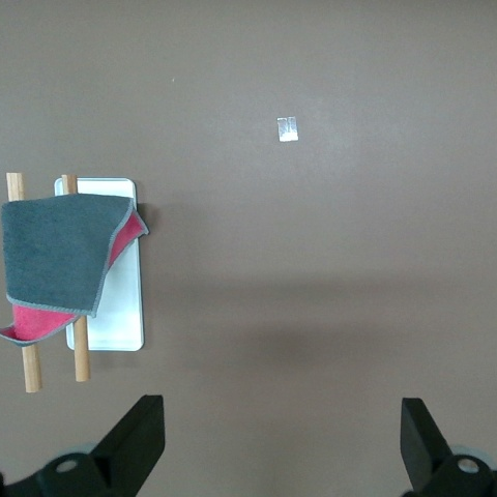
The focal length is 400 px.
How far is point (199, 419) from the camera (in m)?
0.584
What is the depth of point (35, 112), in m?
0.527
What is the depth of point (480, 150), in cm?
53.3
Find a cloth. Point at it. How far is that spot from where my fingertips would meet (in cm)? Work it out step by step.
Where the fingertips would meet: at (284, 404), depth: about 16.4 cm
Cloth: at (63, 240), depth: about 43.3 cm
Forward = object depth - fingertip depth = 43.3 - 16.4 = 26.9 cm
Right of the fingertips: about -25.7 cm
Down from the fingertips: about -7.6 cm
Distance = sqrt(forward^2 + right^2 + down^2) = sqrt(26.9^2 + (-25.7)^2 + (-7.6)^2) = 38.0 cm
